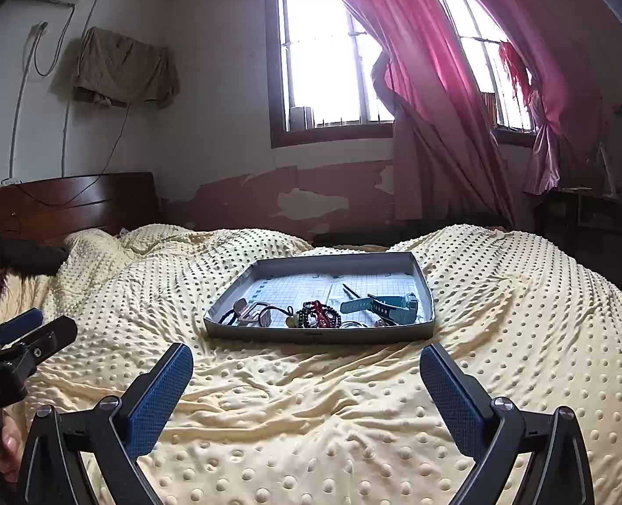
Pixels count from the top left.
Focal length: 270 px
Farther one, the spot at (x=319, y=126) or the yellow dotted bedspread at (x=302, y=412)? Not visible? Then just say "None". the spot at (x=319, y=126)
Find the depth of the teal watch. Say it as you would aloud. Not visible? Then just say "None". three hundred fifty millimetres
